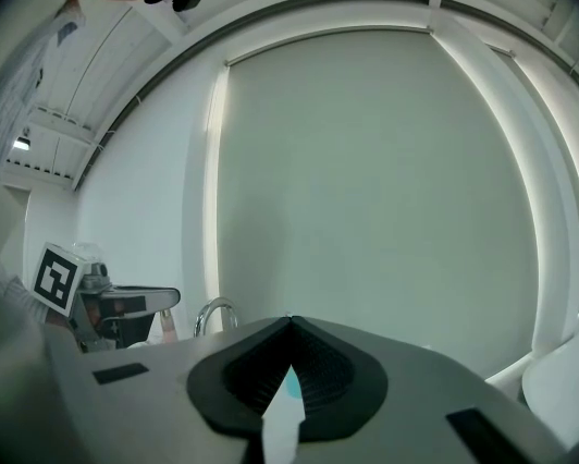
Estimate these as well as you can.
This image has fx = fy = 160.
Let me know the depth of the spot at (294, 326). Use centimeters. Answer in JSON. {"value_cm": 10.1}
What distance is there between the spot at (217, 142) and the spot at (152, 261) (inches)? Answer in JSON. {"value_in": 27.8}
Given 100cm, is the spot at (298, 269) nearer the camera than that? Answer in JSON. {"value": true}
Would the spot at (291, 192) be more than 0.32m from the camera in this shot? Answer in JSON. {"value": true}
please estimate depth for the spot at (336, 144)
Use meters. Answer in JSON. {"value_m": 0.633}
